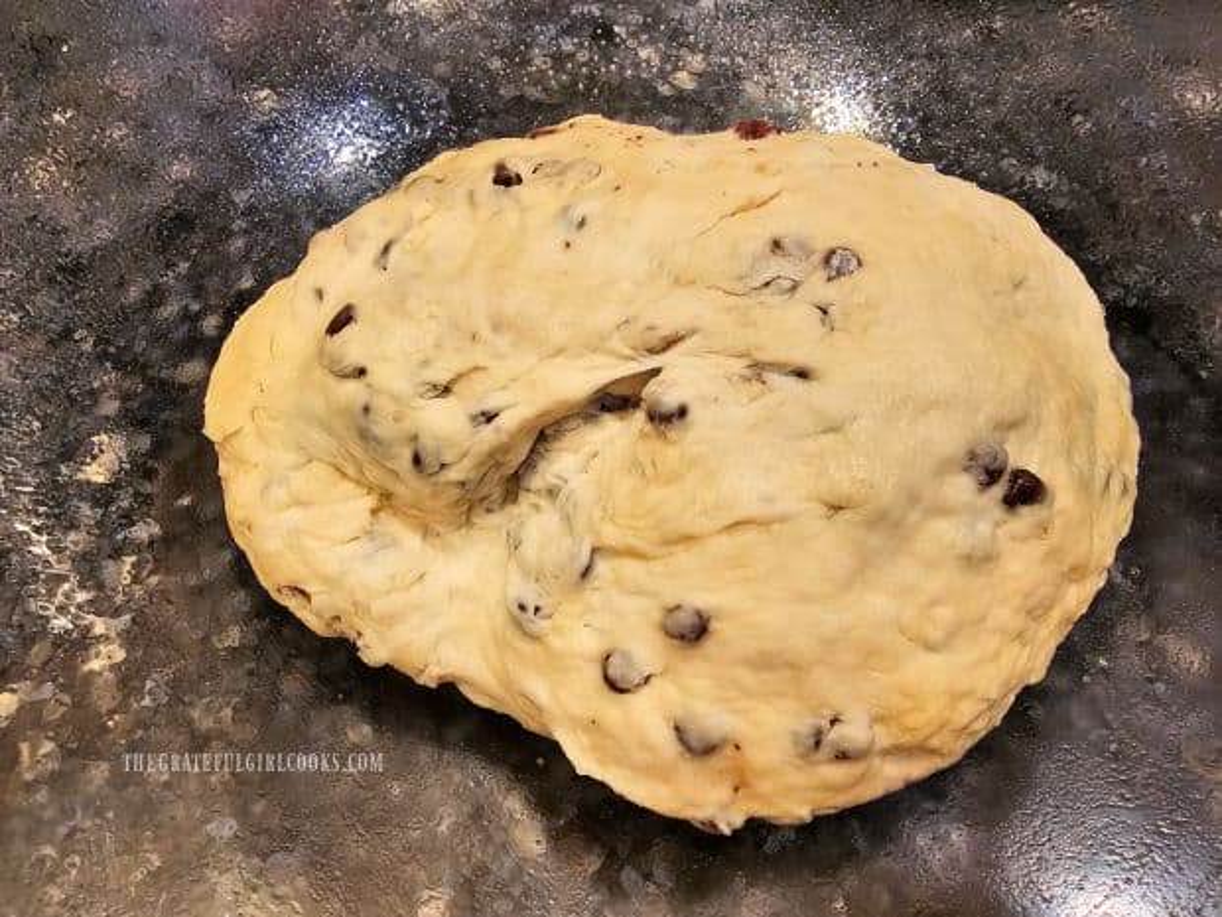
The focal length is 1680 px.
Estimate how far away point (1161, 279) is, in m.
0.476
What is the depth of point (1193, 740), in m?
0.416
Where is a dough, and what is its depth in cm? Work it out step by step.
Location: (688, 456)
Edge pixels: (207, 401), (1130, 511)
Apparent size = √((1130 − 207)² + (511 − 401)²) = 930 px
Real size ≈ 21.0 cm
Distance = focal length × real size / apparent size = 1680 × 21.0 / 930 = 37.9 cm
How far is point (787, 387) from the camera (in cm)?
36.6
